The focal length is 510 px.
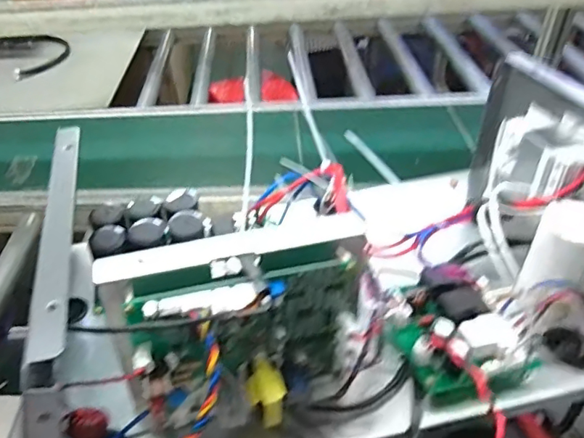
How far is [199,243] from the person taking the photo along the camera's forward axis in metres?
0.34

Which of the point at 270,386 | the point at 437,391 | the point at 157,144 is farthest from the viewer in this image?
the point at 157,144

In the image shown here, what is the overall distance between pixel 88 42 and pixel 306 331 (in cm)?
154.1

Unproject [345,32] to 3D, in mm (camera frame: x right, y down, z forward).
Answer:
(168, -621, 1666)

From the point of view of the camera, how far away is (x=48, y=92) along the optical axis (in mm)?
1515

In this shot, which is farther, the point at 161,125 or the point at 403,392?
the point at 161,125

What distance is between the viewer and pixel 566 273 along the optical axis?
0.44m

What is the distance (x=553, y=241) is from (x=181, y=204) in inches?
12.43

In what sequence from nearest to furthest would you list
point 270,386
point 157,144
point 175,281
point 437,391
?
point 175,281
point 270,386
point 437,391
point 157,144

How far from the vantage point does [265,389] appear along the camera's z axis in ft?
1.18

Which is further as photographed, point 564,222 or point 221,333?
point 564,222

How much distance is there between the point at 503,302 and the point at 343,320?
0.484 feet

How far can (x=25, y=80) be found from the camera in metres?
1.48

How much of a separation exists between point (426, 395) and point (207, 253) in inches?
7.97

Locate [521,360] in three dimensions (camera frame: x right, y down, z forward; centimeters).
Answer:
(16.0, 9.8, 40.5)

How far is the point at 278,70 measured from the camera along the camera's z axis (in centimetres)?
200.7

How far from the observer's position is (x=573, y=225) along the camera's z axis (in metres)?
0.43

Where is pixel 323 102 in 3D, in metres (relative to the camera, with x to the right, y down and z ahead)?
(0.075, -0.305, 1.315)

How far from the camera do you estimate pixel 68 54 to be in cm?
154.9

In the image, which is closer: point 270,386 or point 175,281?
point 175,281

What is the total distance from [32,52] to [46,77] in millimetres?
191

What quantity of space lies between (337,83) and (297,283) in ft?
5.66

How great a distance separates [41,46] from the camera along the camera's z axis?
1623 millimetres
